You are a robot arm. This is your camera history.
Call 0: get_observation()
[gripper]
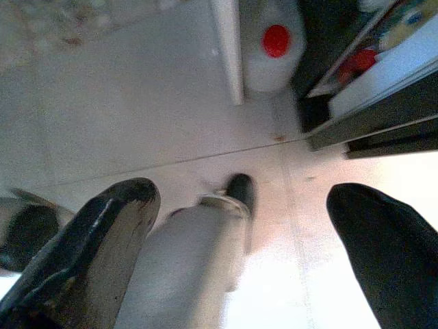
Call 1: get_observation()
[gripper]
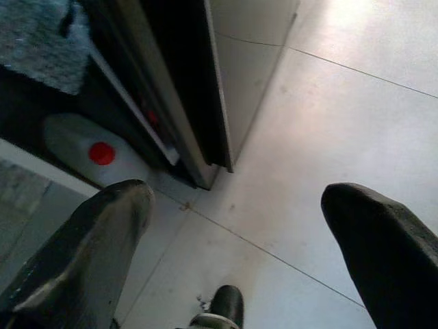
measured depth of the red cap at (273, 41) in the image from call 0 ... 40.1 centimeters
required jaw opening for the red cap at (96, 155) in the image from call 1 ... 4.5 centimeters
